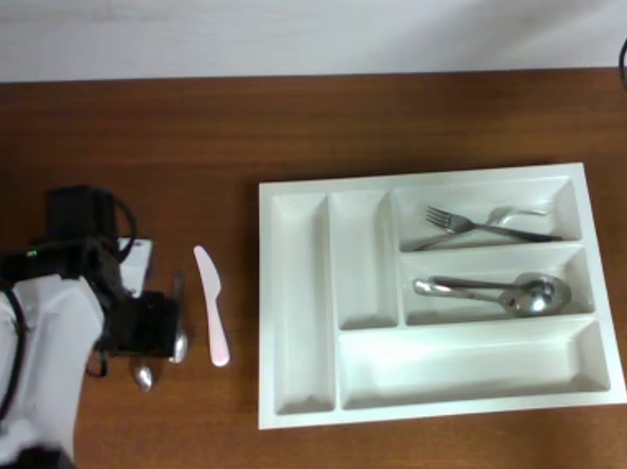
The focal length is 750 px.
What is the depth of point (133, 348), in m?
0.758
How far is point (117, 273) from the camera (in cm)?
64.0
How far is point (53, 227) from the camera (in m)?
0.657
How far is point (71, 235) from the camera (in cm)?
65.5
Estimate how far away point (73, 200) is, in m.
0.663
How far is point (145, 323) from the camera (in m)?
0.767
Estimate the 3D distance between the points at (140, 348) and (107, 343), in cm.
3.4
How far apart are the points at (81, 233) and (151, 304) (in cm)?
13.6
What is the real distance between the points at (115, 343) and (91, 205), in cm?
14.4
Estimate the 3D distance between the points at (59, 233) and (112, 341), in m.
0.128
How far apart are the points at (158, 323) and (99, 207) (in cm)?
13.9
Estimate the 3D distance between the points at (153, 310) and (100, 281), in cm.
17.1
